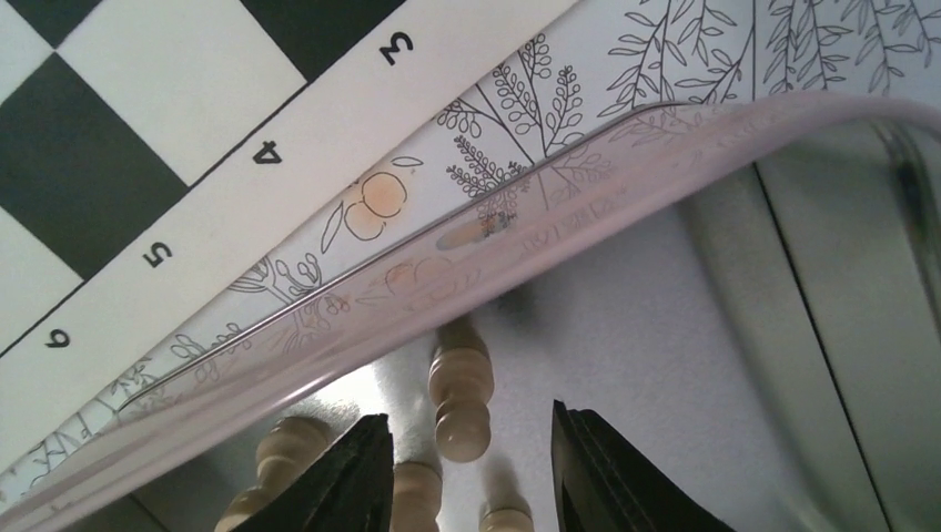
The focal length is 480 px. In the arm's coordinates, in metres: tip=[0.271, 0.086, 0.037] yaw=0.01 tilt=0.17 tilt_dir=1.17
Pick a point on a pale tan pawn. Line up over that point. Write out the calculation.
Pale tan pawn: at (462, 370)
Spot straight below the gripper: (482, 438)
Offset right in the picture ≈ -0.004 m
Offset up in the picture ≈ 0.007 m
Picture right, in the arm's axes = (cos(yaw), sin(yaw)) = (cos(0.01), sin(0.01)) = (1.000, 0.010)
Picture up, in the arm's axes = (-sin(yaw), cos(yaw)) = (-0.010, 1.000)
Move = offset right · picture right + offset up · picture up = -0.004 · (1.000, 0.010) + 0.007 · (-0.010, 1.000) = (-0.004, 0.007) m
New position = tip + move = (0.271, 0.086) + (-0.004, 0.007) = (0.267, 0.093) m
Length of the move = √((-0.004)² + 0.007²) = 0.008 m
Lined up to begin with (within 0.02 m)? 0.008 < 0.02, so yes
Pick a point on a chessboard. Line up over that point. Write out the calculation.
Chessboard: at (201, 113)
Spot straight below the gripper: (482, 438)
Offset right in the picture ≈ -0.059 m
Offset up in the picture ≈ 0.065 m
Picture right, in the arm's axes = (cos(yaw), sin(yaw)) = (cos(0.01), sin(0.01)) = (1.000, 0.010)
Picture up, in the arm's axes = (-sin(yaw), cos(yaw)) = (-0.010, 1.000)
Move = offset right · picture right + offset up · picture up = -0.059 · (1.000, 0.010) + 0.065 · (-0.010, 1.000) = (-0.060, 0.064) m
New position = tip + move = (0.271, 0.086) + (-0.060, 0.064) = (0.211, 0.150) m
Length of the move = √((-0.060)² + 0.064²) = 0.088 m
Lined up to begin with (within 0.02 m)? 0.088 ≥ 0.02, so no
